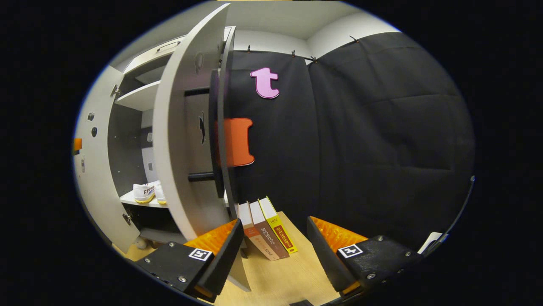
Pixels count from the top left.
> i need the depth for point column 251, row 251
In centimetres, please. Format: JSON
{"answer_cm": 48.7}
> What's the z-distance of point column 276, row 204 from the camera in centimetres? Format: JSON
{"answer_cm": 93.3}
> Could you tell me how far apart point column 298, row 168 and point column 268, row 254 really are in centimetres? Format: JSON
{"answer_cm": 65.6}
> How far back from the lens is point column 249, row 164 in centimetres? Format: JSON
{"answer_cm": 86.9}
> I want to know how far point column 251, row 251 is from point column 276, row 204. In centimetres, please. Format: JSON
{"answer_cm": 47.6}
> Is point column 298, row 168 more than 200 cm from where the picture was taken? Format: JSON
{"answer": false}
